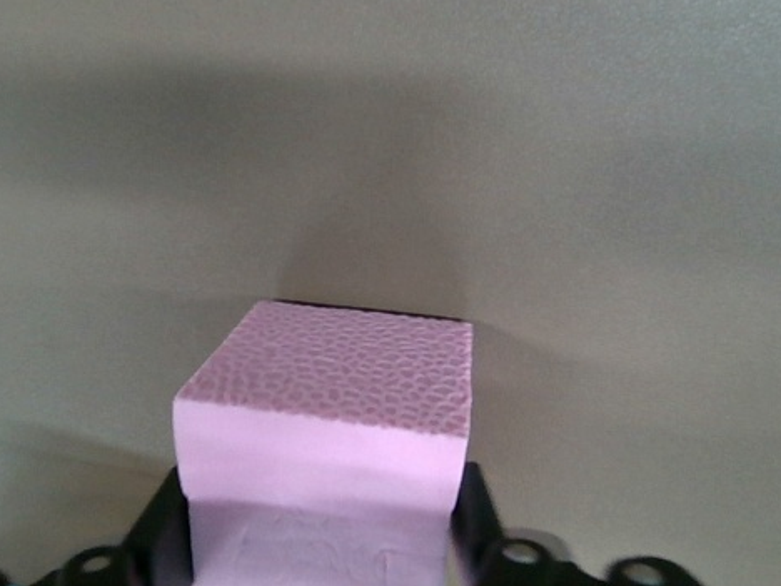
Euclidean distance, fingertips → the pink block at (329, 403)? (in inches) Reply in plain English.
1.6 inches from the fingertips.
